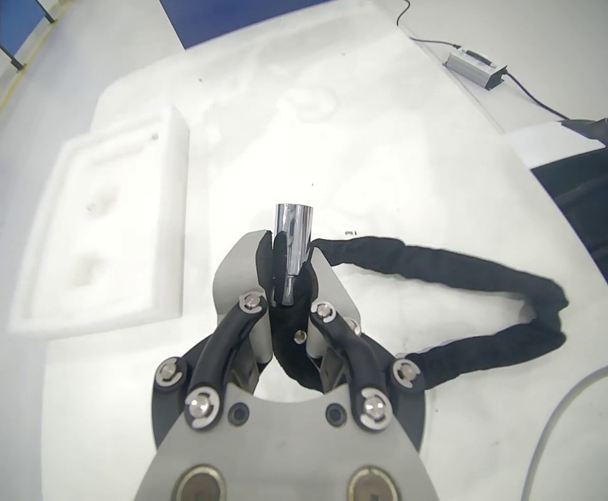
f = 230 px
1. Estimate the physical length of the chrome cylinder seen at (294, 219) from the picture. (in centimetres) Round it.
About 5 centimetres, I think.
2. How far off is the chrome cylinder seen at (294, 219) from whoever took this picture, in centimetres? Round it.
Estimated at 11 centimetres.
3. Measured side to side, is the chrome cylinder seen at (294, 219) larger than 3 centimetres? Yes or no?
no
